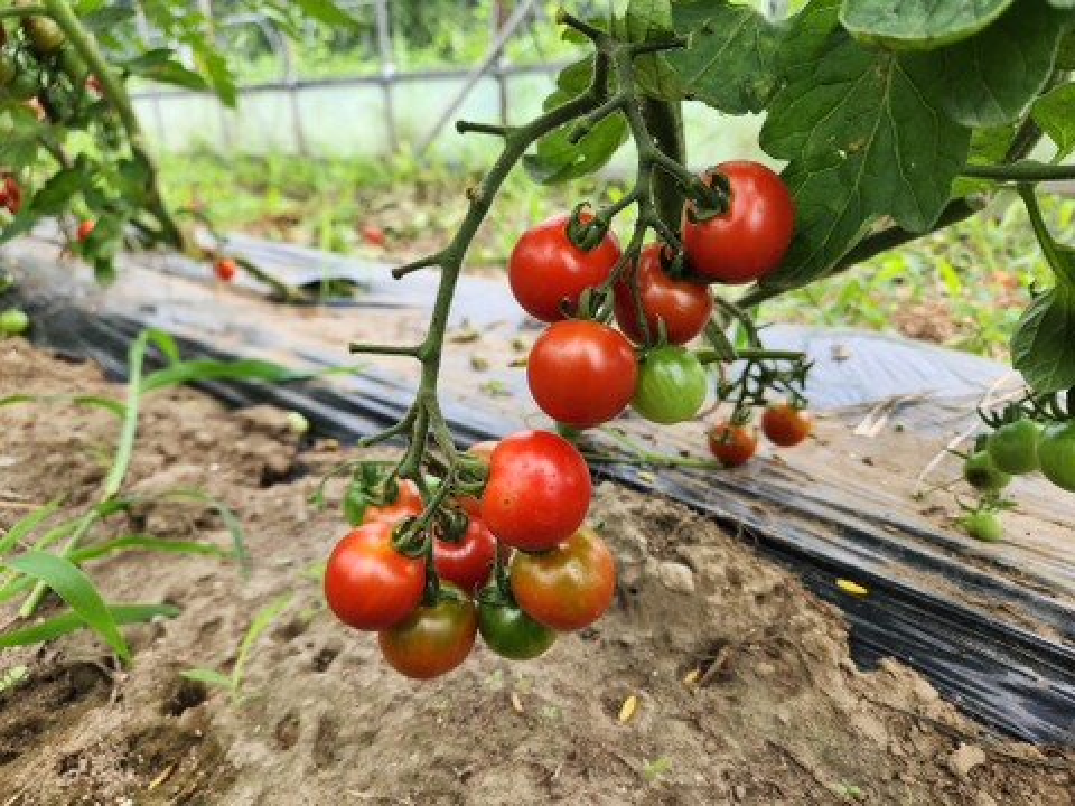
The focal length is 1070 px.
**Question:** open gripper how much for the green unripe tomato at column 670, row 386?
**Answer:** 20 mm

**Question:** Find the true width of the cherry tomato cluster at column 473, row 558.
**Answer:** 70 mm

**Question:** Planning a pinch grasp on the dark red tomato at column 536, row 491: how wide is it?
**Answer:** 28 mm

